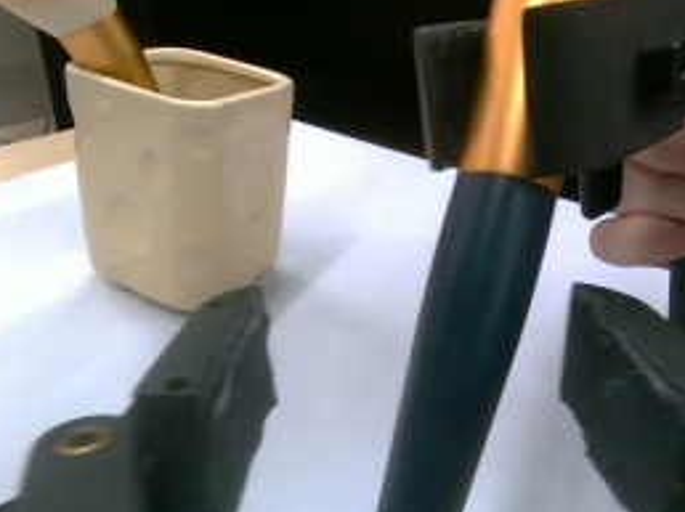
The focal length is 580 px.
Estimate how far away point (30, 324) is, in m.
0.265
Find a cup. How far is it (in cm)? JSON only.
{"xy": [184, 144], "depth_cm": 23.7}
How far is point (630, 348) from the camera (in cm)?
8.1
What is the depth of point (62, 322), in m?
0.270
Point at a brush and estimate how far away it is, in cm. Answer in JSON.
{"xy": [65, 3], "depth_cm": 22.2}
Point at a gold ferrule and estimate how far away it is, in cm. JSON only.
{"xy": [495, 149], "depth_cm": 9.3}
